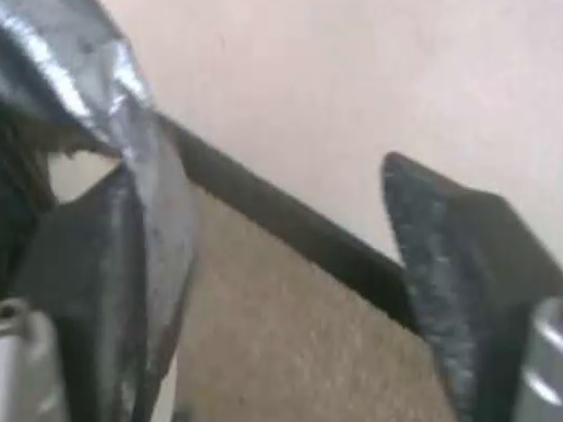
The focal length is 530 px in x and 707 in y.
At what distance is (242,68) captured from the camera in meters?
0.504

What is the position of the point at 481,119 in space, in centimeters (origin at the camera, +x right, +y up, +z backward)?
(14.4, 5.0, -40.3)

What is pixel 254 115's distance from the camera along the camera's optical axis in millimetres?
531

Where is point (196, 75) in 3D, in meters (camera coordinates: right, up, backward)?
(-0.090, 0.106, -0.547)

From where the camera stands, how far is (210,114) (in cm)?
56.7

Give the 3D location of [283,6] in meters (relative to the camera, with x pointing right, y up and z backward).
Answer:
(0.001, 0.128, -0.438)

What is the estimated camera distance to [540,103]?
0.373 metres

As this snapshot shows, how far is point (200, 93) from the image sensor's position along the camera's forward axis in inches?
21.94

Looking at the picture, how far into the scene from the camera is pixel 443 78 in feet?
1.310

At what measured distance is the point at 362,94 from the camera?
0.448m

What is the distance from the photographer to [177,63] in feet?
1.805

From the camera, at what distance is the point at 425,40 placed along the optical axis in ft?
1.284
